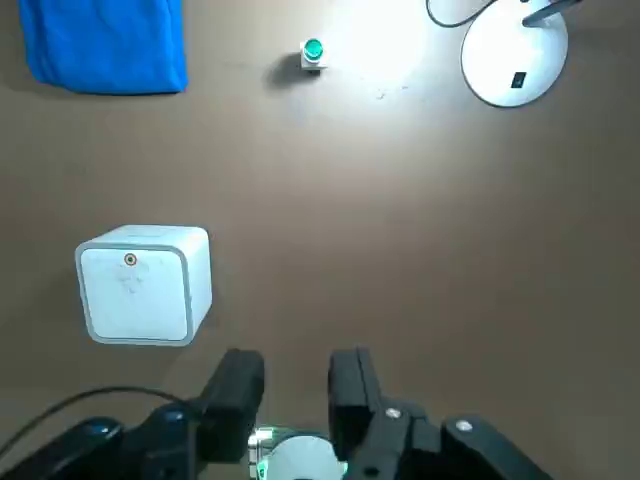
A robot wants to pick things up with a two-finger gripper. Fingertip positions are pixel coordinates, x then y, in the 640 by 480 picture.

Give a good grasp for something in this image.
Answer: [[293, 60], [334, 50]]

